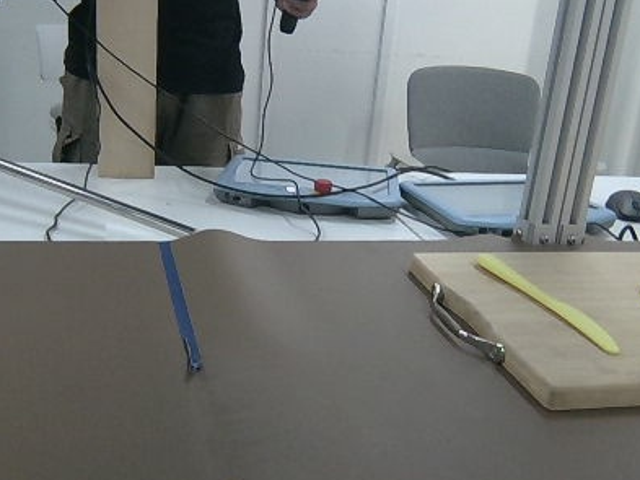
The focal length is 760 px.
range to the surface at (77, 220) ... 1.045 metres
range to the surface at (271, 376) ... 0.488 metres
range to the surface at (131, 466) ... 0.387 metres
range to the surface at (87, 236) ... 0.986 metres
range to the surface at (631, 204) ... 1.334 metres
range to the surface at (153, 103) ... 1.249 metres
